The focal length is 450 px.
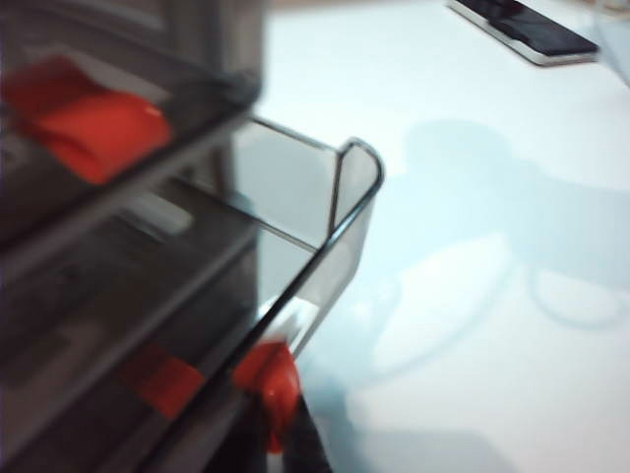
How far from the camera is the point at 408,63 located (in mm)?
361

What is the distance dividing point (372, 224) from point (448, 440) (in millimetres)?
110

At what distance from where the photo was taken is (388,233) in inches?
9.10

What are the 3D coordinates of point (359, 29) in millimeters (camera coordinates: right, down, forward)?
(32, -186, 400)

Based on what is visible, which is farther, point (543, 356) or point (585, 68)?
point (585, 68)

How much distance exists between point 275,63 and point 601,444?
1.021 ft

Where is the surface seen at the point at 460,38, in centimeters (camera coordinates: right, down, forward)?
(12.2, -17.7, 40.1)

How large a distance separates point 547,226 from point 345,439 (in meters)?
0.161

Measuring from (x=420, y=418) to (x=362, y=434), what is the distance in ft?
0.075

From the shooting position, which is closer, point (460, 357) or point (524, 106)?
point (460, 357)

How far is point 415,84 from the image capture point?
1.116 ft

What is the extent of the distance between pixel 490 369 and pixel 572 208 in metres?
0.124

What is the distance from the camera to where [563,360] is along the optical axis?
188mm

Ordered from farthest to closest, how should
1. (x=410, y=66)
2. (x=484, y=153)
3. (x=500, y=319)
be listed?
(x=410, y=66), (x=484, y=153), (x=500, y=319)

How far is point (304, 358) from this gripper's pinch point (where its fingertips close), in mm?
85

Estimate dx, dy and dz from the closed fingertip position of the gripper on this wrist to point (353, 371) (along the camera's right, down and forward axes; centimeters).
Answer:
(2.1, 1.5, 8.3)

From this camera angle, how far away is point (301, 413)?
8.9 centimetres

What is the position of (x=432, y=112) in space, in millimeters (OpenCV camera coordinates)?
(76, -87, 314)

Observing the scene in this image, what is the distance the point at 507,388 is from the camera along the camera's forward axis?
6.98 inches

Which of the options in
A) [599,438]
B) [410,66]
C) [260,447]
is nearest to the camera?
[260,447]

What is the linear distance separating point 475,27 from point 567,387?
1.175 ft

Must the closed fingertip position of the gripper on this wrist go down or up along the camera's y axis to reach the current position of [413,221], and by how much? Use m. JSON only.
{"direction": "up", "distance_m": 0.047}

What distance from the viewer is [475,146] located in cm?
28.9

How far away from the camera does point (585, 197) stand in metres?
0.261

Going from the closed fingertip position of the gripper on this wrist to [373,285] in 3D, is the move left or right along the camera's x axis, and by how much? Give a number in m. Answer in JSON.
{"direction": "right", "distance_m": 0.033}

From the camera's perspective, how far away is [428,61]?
1.204 ft

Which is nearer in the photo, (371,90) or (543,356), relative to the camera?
(543,356)
